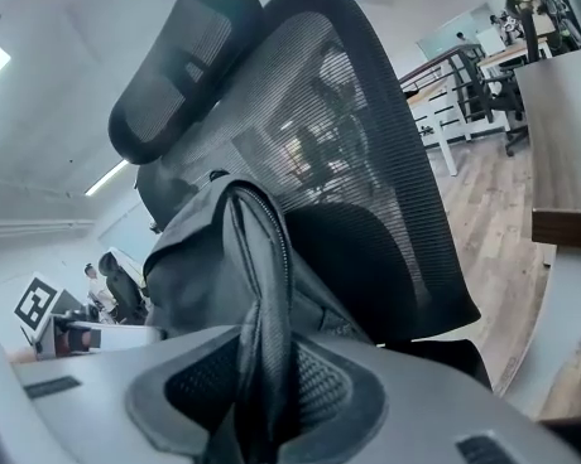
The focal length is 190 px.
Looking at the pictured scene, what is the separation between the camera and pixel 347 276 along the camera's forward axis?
0.248 metres

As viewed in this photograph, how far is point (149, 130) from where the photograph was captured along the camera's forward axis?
0.927 feet

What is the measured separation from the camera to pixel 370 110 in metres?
0.176

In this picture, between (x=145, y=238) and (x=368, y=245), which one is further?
(x=145, y=238)

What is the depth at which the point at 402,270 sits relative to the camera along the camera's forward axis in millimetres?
216

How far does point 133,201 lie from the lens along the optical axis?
3356 mm

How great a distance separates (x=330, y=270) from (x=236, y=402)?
0.199 m

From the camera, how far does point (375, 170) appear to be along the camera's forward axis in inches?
7.70

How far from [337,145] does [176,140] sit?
0.303 metres

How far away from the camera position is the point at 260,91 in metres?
0.221

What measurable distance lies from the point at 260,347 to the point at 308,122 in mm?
228

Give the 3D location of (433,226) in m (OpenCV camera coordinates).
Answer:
(0.154, -0.007, 0.185)

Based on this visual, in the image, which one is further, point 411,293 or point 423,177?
point 411,293

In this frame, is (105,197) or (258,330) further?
(105,197)

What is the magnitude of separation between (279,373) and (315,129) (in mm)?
231

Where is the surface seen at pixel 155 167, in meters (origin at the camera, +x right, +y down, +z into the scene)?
(-0.285, -0.143, 0.339)

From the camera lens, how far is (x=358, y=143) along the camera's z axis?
0.637ft
